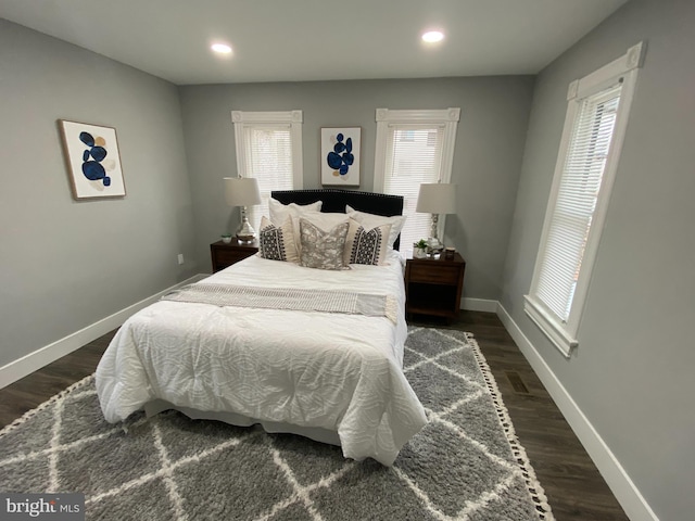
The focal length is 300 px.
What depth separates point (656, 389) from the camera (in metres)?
1.26

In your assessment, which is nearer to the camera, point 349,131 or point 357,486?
point 357,486

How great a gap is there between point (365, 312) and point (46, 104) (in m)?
2.79

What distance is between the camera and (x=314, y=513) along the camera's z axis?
132 centimetres

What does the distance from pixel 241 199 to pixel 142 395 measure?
6.95 feet

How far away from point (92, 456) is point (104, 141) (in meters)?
2.47

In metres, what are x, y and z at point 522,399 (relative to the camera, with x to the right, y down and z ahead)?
(1.21, 0.97, 2.05)

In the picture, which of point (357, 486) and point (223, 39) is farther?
point (223, 39)

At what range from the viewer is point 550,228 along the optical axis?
2.35 metres

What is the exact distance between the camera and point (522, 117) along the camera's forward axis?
2.91 metres

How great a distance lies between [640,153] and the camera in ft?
4.83

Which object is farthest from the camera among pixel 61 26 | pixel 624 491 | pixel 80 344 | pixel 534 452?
pixel 80 344

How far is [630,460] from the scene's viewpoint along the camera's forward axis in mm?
1372

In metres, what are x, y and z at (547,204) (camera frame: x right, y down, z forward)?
(1.60, -0.45, 2.37)

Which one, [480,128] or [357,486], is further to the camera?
[480,128]

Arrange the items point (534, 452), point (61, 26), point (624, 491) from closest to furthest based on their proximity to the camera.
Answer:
point (624, 491) < point (534, 452) < point (61, 26)

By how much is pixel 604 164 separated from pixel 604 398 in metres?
1.33

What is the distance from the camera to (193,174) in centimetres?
365

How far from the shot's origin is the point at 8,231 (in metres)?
2.04

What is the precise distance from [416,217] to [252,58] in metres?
2.20

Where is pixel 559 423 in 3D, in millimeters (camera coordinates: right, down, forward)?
(1326, 1021, 1850)

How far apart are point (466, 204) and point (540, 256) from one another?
1.00 metres

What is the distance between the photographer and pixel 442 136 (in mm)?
3107
